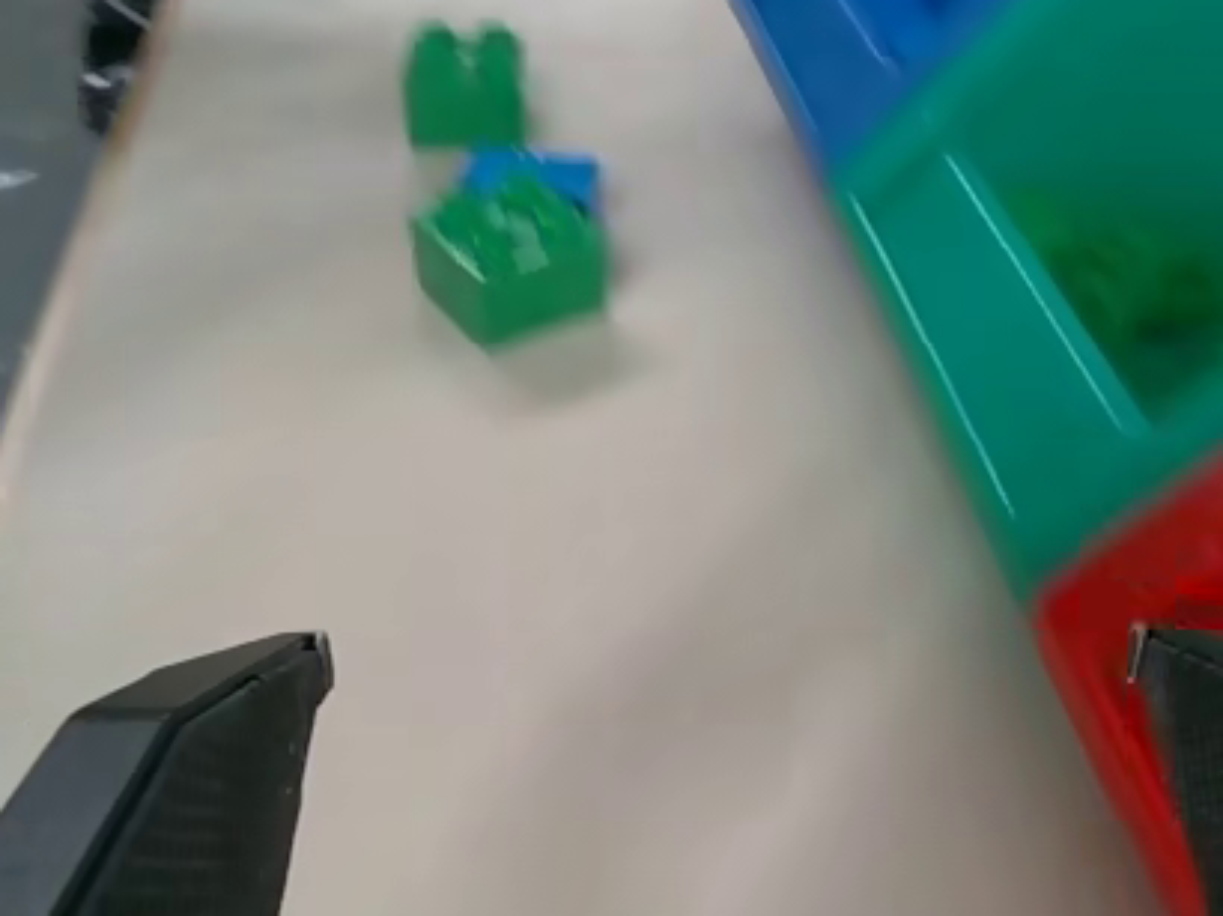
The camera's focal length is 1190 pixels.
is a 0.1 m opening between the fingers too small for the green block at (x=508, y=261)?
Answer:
No
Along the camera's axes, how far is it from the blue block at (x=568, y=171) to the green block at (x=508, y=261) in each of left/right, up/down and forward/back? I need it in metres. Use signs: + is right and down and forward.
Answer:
(-0.010, 0.029, -0.030)
